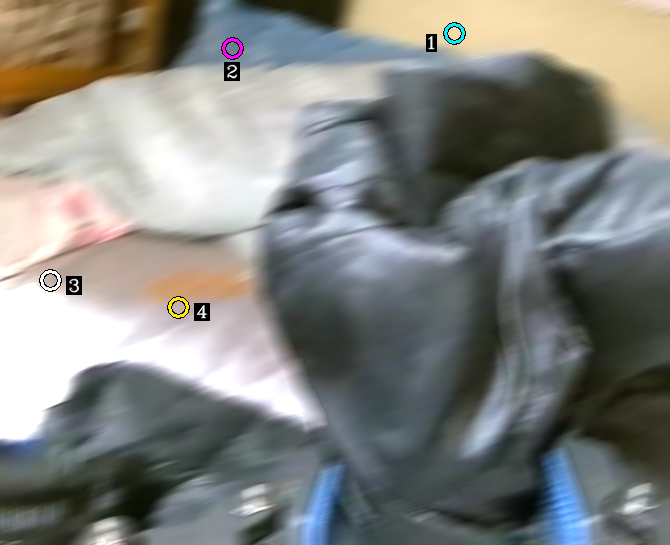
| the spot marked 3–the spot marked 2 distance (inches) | 27.8 |
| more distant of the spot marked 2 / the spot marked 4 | spot marked 2 |
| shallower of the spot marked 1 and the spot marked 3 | spot marked 3 |
